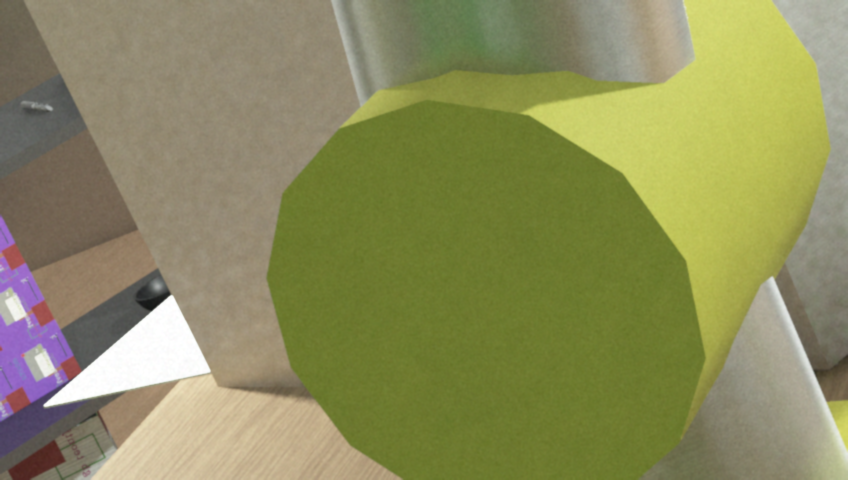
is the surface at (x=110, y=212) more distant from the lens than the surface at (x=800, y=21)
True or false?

True.

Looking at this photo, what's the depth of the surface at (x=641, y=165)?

507 mm.

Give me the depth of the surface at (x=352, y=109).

836 mm.

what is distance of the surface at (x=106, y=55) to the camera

931 mm.

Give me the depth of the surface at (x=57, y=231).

4268 mm.

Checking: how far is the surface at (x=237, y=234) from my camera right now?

930 mm.

